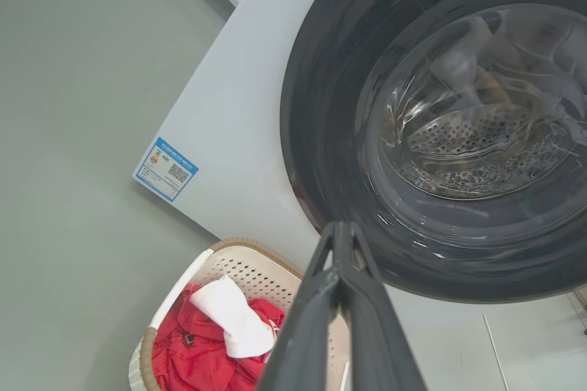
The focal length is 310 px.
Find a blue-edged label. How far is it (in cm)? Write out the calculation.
Pixel: (165, 172)
Endpoints: (147, 156), (184, 186)
Apparent size = sqrt((184 - 147)^2 + (186 - 156)^2) = 48 px
True size ≈ 7.6 cm
Depth = focal length * true size / apparent size = 310 * 7.6 / 48 = 49.1 cm
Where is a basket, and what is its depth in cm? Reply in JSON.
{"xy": [238, 257], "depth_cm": 46.1}
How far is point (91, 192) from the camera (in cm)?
48.3
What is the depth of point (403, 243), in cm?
46.5
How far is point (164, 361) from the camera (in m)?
0.409
